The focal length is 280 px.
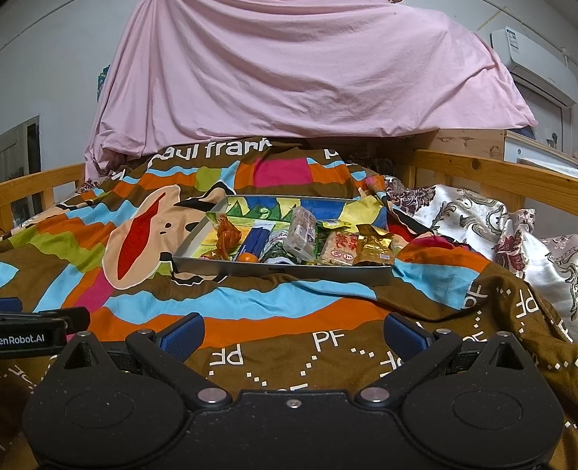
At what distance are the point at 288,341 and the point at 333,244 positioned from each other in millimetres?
216

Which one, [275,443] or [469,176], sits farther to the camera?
[469,176]

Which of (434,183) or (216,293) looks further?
(434,183)

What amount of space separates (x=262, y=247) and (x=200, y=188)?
0.27m

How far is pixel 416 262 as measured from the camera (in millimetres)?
389

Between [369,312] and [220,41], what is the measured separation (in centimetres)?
98.5

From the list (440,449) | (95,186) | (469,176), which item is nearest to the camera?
(440,449)

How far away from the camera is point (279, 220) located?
1.947 feet

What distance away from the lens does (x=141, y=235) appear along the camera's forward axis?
1.685ft

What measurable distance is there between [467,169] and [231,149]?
0.62 meters

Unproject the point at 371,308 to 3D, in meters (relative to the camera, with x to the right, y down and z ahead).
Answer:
(0.096, 0.085, 0.306)

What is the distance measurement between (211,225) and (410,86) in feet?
2.23

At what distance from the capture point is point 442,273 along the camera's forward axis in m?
0.30

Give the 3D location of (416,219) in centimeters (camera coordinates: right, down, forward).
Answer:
(27.0, -3.5, 54.8)

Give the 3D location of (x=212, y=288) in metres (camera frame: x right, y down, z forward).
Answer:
(-0.109, 0.075, 0.379)

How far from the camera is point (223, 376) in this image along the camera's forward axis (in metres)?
0.22

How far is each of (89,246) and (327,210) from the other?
505mm

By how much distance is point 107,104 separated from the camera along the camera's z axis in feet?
2.66

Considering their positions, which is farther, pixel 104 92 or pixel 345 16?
pixel 104 92

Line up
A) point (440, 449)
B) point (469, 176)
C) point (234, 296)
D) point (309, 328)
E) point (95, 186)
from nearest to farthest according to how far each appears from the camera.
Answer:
point (440, 449) < point (309, 328) < point (234, 296) < point (469, 176) < point (95, 186)

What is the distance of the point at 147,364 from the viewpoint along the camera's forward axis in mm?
62

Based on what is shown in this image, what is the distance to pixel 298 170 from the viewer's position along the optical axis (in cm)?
70.0

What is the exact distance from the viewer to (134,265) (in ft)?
1.43
